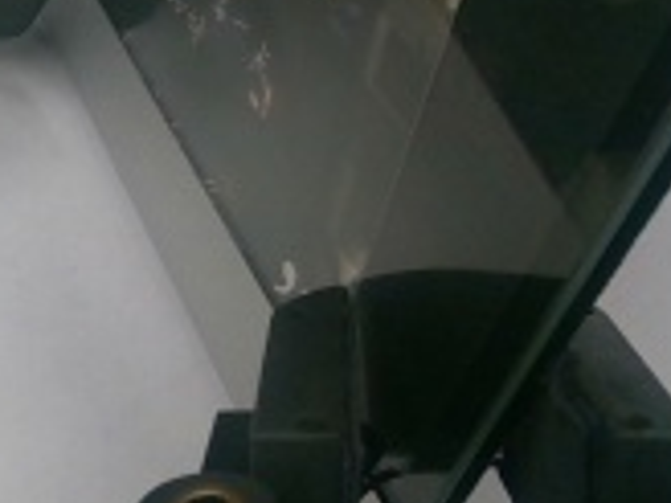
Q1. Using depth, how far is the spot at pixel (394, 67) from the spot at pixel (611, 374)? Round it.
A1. ~4 cm.

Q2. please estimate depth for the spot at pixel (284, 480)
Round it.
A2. ~7 cm.

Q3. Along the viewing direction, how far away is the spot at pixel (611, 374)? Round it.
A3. ~8 cm.

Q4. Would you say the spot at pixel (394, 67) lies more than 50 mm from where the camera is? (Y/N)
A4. Y.

